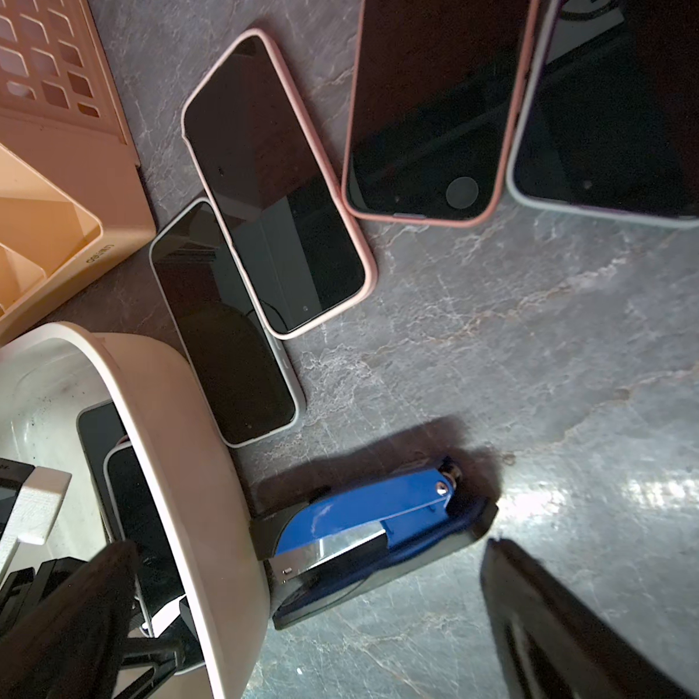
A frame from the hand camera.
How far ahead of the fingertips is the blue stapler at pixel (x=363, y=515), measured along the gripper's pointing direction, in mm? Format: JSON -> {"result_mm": 87}
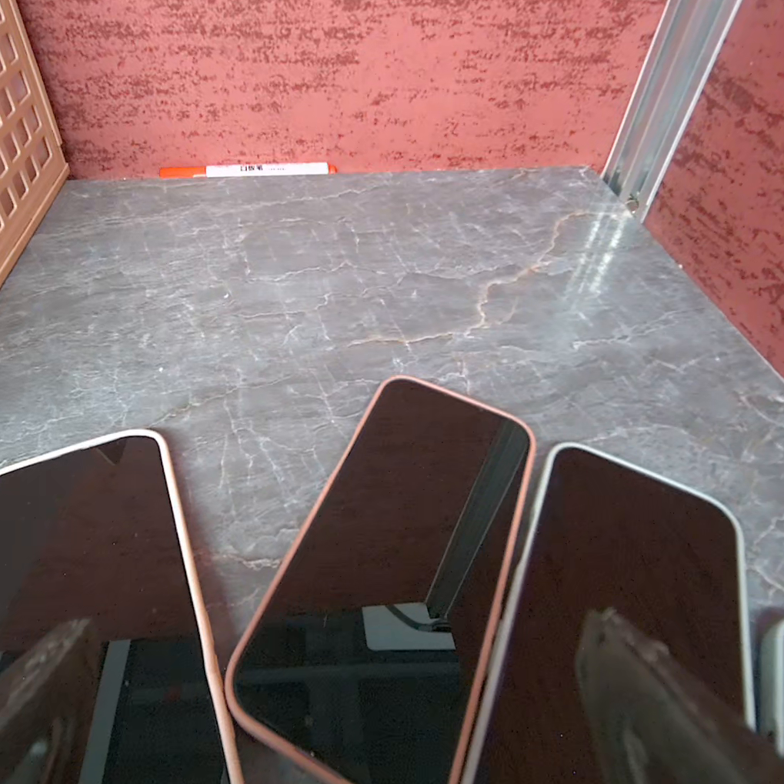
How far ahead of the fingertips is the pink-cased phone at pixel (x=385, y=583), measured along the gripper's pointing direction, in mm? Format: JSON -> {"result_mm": 68}
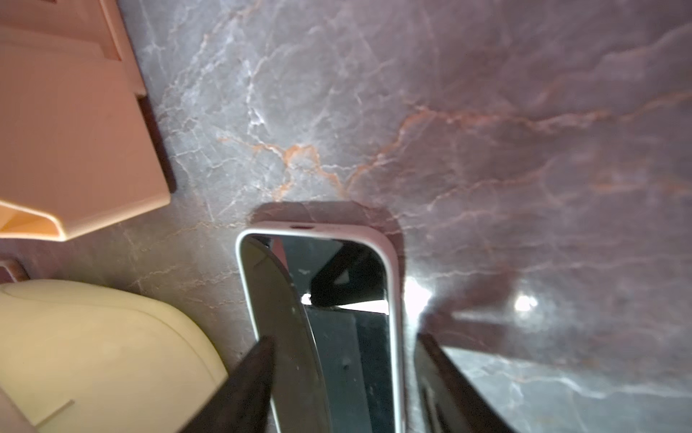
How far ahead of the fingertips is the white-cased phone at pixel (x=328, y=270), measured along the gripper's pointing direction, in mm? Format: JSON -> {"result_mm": 16}
